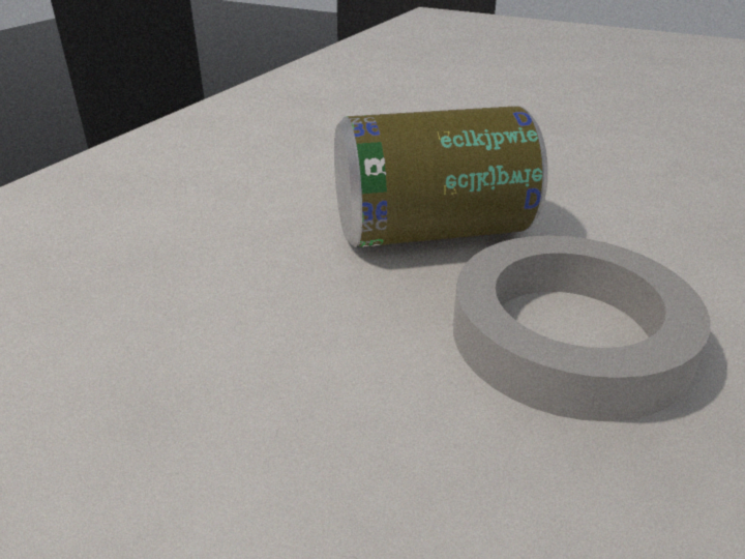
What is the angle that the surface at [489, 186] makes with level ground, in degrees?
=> 77
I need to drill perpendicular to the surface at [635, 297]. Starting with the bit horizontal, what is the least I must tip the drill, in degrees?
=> 0
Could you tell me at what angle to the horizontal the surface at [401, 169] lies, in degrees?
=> 57
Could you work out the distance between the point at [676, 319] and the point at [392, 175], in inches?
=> 6.0
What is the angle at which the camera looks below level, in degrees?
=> 33
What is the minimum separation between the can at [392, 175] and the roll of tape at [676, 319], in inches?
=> 0.8
